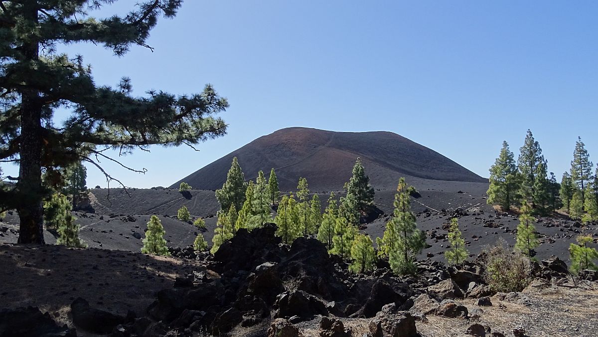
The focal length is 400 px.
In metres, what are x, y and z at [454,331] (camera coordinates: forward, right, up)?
(6.42, 2.48, -2.60)

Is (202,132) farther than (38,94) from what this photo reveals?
Yes

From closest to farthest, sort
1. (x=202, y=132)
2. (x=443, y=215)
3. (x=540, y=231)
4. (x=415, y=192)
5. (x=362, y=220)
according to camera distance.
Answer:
1. (x=202, y=132)
2. (x=540, y=231)
3. (x=443, y=215)
4. (x=362, y=220)
5. (x=415, y=192)

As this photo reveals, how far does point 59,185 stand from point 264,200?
690 inches

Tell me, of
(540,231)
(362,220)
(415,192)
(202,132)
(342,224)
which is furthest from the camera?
(415,192)

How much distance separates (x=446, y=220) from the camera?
146 ft

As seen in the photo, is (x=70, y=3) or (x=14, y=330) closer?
(x=14, y=330)

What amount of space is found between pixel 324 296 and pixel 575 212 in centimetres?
6007

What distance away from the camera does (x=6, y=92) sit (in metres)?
12.3

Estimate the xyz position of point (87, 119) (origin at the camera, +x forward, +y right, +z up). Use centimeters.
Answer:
(1148, -604, 140)

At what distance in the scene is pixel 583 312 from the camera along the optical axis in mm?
8164

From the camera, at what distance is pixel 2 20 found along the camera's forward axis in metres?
12.1

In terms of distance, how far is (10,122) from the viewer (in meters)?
13.5

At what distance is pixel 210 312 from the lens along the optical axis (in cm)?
754

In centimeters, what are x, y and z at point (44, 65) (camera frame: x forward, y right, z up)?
(1083, -686, 277)

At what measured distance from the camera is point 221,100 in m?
12.9

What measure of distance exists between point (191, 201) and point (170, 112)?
68.3 metres

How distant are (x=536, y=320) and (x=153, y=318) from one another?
24.0 ft

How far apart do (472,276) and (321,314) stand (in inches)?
327

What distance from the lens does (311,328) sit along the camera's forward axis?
650cm

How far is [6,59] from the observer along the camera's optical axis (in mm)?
10633

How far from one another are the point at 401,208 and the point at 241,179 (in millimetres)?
38836

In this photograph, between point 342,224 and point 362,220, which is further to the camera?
point 362,220
